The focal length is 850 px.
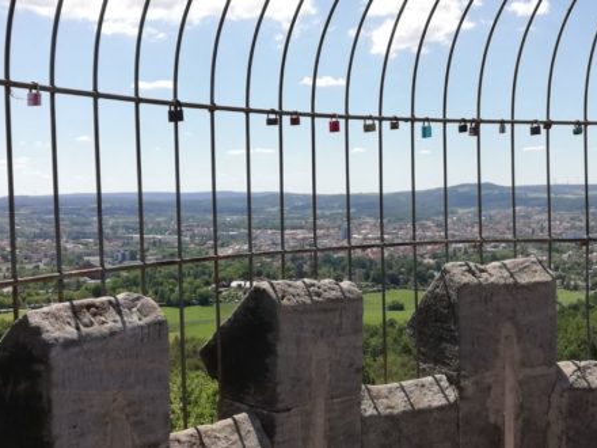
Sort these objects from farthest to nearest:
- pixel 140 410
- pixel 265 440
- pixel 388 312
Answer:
pixel 388 312
pixel 265 440
pixel 140 410

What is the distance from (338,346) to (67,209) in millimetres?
6202

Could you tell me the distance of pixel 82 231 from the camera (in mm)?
10448

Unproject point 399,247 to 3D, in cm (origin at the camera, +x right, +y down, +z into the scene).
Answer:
(103, 24, 864)

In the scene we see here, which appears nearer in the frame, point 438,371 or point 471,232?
point 438,371

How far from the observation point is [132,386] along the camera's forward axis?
5587 millimetres

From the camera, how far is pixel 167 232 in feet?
32.7

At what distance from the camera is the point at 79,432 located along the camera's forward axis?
17.2 ft

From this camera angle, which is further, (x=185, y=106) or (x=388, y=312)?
(x=388, y=312)

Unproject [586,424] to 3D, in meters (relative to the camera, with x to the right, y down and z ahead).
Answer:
(2.84, 1.97, 8.25)

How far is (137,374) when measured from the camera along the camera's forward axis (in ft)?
18.5

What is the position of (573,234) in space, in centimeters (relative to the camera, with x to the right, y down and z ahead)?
(318, 12, 973)

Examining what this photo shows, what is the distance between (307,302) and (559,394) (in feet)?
9.78

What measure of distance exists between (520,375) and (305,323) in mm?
2440

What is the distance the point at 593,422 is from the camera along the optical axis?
8259 mm

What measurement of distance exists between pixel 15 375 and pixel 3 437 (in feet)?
1.26

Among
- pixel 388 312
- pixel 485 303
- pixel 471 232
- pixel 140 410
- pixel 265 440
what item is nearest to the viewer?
pixel 140 410

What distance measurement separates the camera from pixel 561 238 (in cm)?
906

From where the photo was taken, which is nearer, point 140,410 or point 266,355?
point 140,410

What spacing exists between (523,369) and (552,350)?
1.31 ft

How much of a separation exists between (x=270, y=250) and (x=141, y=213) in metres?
1.57

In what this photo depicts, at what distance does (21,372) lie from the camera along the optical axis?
17.0 feet

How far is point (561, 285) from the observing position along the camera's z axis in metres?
12.5
